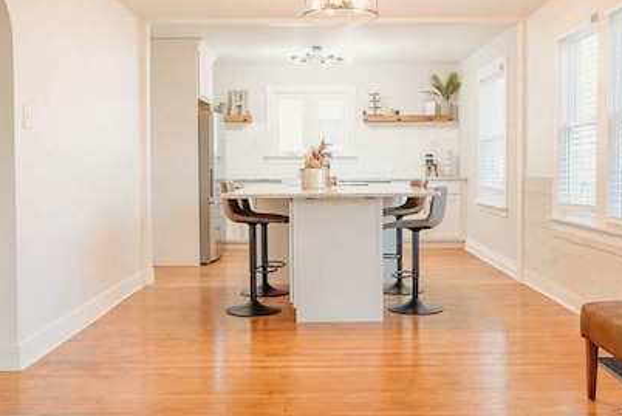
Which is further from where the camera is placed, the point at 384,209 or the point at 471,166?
the point at 471,166

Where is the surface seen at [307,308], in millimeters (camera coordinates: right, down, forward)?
(-26, 700, 4803)

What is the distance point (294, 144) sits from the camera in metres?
9.11

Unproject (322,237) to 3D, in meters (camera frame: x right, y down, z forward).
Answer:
(0.08, 0.20, 4.77)

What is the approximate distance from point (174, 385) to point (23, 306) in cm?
102

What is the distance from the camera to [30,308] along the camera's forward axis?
3.85 meters

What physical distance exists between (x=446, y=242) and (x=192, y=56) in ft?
12.8

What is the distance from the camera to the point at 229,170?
914 centimetres

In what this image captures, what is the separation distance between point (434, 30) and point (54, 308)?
4.49 meters

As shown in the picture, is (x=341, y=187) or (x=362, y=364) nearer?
(x=362, y=364)

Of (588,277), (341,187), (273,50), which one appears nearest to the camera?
(588,277)

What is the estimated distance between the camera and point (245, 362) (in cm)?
379

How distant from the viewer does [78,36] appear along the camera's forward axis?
4.58 m

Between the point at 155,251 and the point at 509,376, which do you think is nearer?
the point at 509,376

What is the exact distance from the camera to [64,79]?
4.31 metres

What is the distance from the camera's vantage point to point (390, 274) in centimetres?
607

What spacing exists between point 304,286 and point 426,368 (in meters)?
1.35

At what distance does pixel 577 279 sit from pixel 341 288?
5.69ft

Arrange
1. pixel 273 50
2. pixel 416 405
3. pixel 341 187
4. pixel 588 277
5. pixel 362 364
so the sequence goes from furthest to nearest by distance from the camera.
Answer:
pixel 273 50, pixel 341 187, pixel 588 277, pixel 362 364, pixel 416 405

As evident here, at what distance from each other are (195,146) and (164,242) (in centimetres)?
108

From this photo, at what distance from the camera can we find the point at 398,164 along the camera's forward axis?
9.15m

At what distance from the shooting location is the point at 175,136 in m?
7.29

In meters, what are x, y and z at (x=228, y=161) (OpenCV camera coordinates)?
(-1.10, -0.62, 9.12)
